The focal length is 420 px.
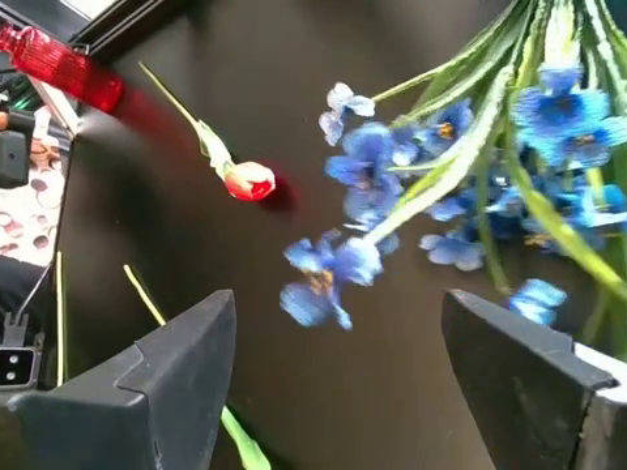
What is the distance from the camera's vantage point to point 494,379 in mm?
83

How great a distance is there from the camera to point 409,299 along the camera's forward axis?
0.893 ft

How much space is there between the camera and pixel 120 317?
43.6cm

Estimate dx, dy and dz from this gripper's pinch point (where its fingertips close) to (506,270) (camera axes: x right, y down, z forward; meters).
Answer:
(0.101, 0.002, 0.135)

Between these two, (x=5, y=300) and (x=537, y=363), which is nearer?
(x=537, y=363)

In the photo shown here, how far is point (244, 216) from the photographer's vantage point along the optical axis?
0.37 meters

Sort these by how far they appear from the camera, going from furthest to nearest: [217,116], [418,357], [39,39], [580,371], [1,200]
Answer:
1. [1,200]
2. [39,39]
3. [217,116]
4. [418,357]
5. [580,371]

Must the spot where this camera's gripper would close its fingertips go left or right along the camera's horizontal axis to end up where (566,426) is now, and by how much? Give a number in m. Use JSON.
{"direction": "right", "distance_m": 0.029}

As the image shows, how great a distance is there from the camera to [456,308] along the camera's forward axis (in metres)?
0.10

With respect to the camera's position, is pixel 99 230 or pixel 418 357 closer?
pixel 418 357

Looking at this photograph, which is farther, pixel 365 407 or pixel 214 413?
pixel 365 407

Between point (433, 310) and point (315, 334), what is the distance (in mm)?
87

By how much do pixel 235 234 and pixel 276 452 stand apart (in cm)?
17.7

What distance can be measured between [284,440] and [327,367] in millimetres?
62

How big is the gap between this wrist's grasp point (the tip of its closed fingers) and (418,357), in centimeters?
17.0

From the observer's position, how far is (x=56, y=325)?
50.3 cm

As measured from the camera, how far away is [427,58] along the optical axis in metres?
0.31

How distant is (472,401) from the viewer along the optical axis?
0.09 m

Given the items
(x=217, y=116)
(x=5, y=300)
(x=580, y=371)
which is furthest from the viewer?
(x=5, y=300)

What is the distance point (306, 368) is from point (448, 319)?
0.708 feet

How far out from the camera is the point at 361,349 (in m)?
0.28

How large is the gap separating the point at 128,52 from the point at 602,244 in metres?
0.59

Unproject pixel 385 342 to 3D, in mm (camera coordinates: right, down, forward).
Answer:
(47, 69, 274)

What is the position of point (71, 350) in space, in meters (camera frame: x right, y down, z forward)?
(-0.274, 0.131, 0.474)

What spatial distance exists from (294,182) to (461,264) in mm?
152

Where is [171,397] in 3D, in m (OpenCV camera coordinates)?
(-0.022, 0.025, 0.064)

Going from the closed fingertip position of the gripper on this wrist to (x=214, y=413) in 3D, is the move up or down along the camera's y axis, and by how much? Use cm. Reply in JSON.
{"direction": "down", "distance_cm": 1.8}
